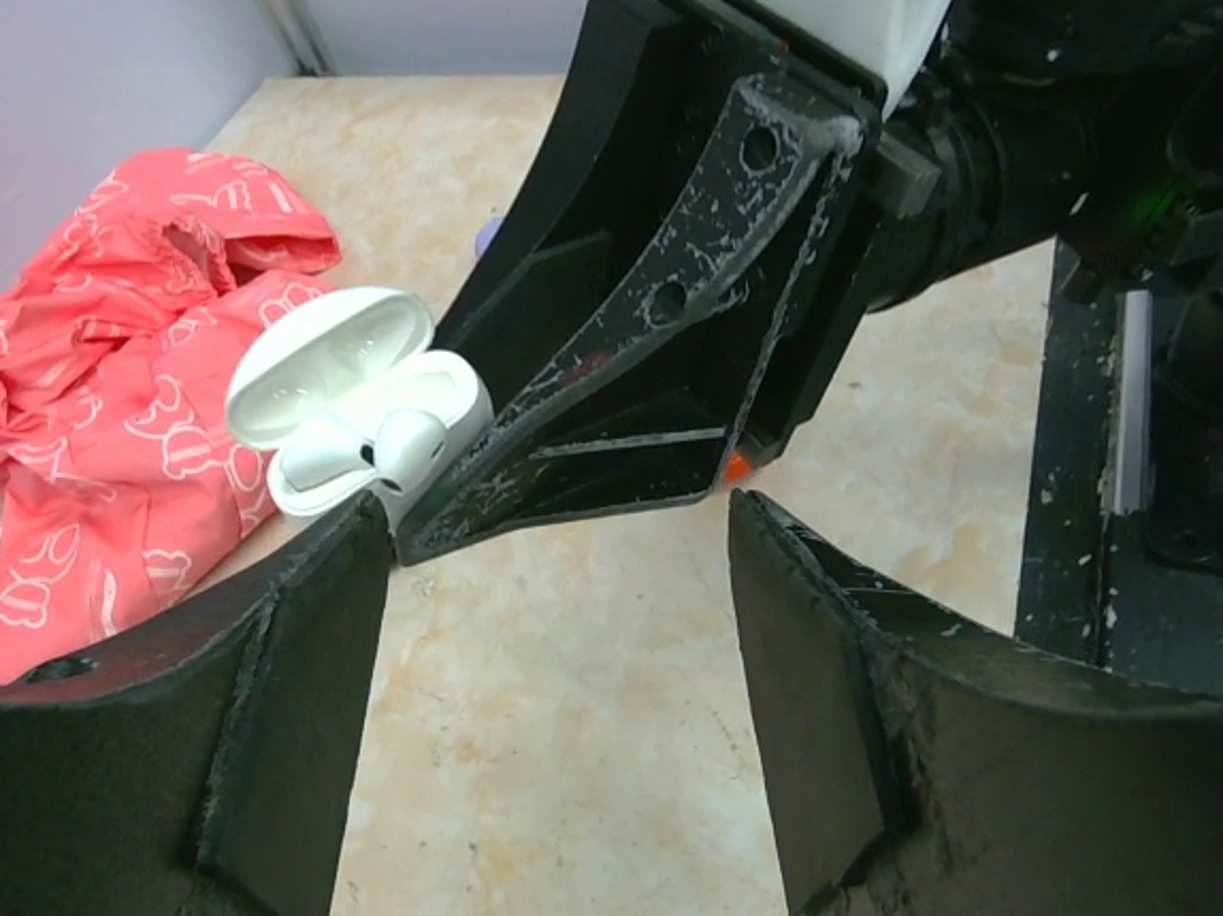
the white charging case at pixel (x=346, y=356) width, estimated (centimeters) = 4.2
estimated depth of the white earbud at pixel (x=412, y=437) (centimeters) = 16.5
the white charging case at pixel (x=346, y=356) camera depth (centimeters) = 17.0
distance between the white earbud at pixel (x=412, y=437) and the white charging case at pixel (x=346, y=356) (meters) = 0.022
